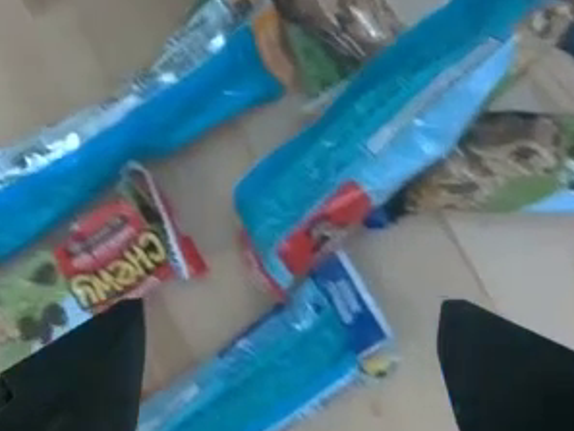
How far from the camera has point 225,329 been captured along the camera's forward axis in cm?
21.4

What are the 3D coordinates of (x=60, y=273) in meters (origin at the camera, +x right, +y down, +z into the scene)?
(-0.073, 0.019, 0.196)

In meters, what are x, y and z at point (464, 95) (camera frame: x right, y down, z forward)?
(0.047, -0.032, 0.173)

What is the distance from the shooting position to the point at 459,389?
0.100 m

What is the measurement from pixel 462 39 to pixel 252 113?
7.3 cm

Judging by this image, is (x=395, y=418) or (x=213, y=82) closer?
(x=213, y=82)

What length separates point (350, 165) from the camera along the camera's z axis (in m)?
0.177

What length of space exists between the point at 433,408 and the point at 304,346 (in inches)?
1.99

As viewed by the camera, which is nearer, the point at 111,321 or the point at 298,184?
the point at 111,321

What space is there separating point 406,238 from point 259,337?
0.059 metres

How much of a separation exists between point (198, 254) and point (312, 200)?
4.6cm

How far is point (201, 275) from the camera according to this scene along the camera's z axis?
8.44 inches

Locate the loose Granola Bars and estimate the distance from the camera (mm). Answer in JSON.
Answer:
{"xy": [387, 116], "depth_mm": 175}

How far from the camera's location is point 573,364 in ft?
0.270

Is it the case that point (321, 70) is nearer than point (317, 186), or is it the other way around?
point (317, 186)

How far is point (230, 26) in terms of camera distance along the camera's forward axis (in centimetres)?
19.1

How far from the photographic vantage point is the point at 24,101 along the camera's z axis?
0.712 ft

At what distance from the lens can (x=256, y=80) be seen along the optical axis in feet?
0.650
